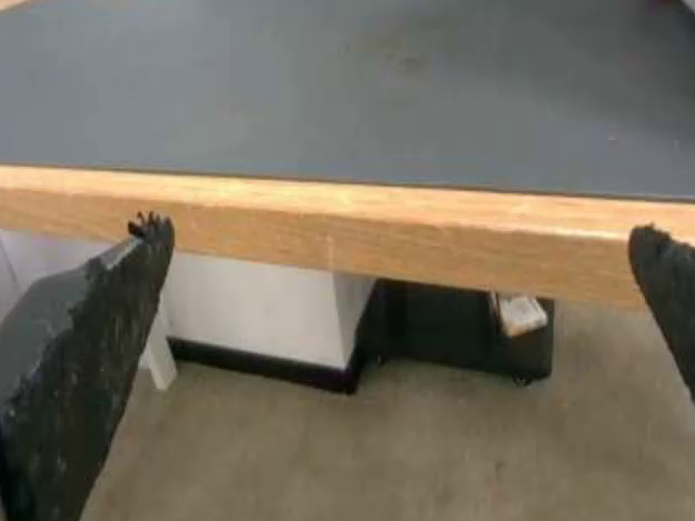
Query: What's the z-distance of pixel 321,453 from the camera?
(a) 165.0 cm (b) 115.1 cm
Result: b
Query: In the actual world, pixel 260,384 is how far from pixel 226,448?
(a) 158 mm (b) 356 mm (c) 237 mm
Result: a
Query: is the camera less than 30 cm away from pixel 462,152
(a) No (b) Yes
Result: b
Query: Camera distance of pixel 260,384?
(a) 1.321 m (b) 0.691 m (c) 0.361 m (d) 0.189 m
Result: a
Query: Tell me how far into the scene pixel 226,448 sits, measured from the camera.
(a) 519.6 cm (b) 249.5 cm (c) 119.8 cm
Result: c
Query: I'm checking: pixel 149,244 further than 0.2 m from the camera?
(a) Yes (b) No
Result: b
